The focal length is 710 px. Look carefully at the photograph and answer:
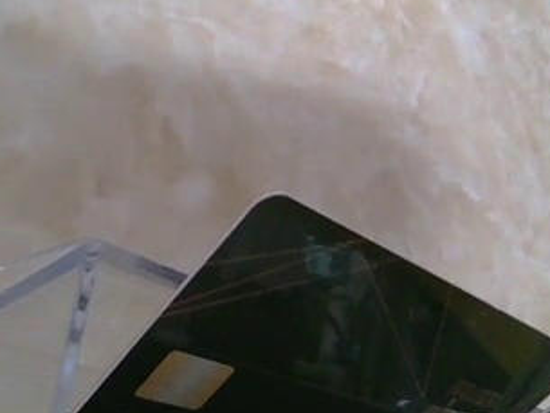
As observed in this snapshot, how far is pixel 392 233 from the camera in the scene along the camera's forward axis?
12.00 inches

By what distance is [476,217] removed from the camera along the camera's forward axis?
14.10 inches

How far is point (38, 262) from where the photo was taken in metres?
0.189

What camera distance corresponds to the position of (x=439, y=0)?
1.281ft

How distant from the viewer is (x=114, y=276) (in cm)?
20.4

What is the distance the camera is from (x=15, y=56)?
7.81 inches

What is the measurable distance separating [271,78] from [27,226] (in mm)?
122

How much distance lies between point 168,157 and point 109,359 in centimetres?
6.8

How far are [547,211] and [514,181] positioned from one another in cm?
3.5

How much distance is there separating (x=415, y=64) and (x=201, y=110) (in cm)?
15.1

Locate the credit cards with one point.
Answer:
(321, 372)

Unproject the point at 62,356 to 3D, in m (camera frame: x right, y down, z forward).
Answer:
(-0.057, 0.040, 0.186)

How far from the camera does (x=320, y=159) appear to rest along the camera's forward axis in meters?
0.284

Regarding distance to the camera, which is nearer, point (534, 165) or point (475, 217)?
point (475, 217)

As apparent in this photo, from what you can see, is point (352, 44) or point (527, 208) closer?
point (352, 44)

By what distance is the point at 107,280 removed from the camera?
0.663 feet

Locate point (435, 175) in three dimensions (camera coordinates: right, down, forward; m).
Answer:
(0.075, -0.015, 0.340)

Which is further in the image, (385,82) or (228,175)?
(385,82)
